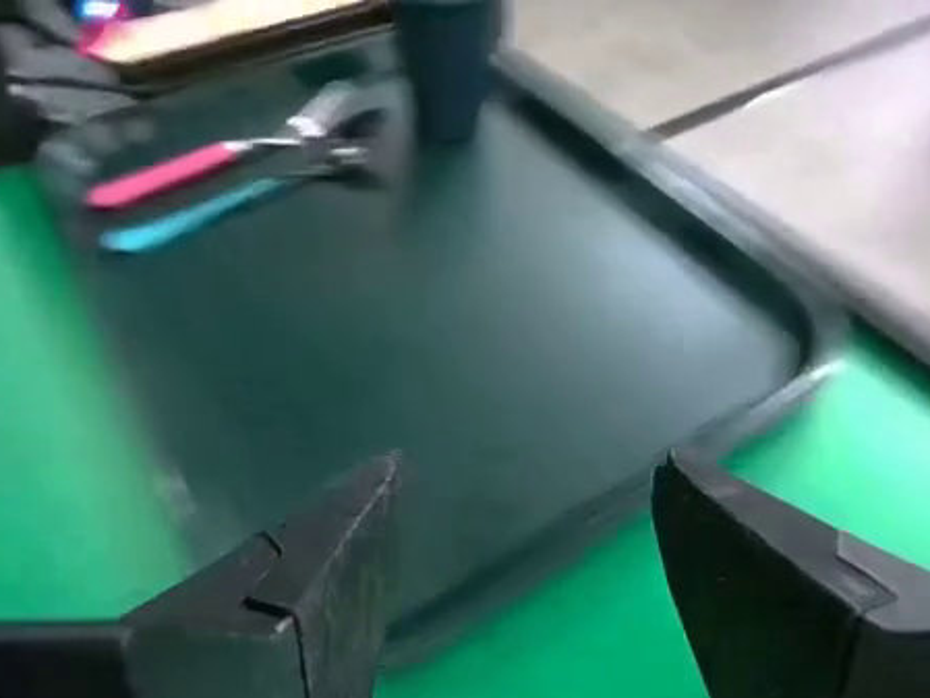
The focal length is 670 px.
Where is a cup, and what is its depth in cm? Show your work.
Position in the image: (446, 94)
Endpoints: (404, 72), (491, 72)
Size in pixels = 491 - 404 = 87 px
Actual size ≈ 6.1 cm
Distance from the camera = focal length * actual size / size in pixels = 670 * 6.1 / 87 = 47.0 cm
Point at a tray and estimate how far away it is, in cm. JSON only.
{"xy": [518, 317], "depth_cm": 39.7}
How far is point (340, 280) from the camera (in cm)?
41.8
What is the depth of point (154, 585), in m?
0.296
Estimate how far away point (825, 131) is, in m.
2.172
